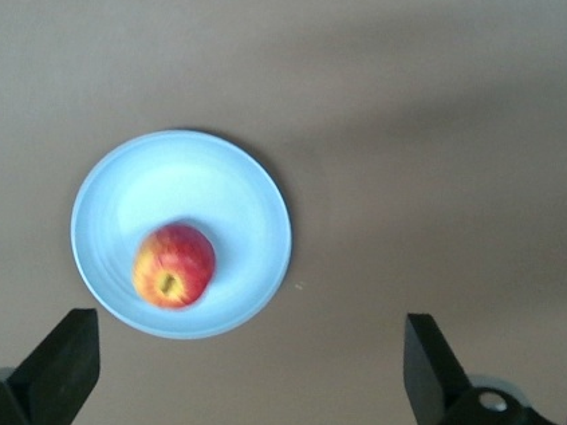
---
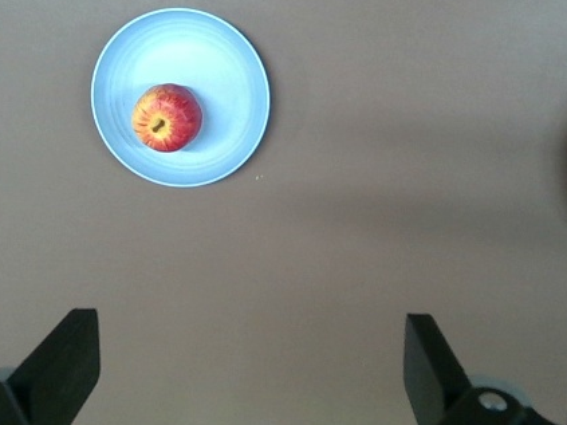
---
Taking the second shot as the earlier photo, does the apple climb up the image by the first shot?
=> No.
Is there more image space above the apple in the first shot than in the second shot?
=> Yes.
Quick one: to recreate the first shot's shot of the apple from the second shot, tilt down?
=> No.
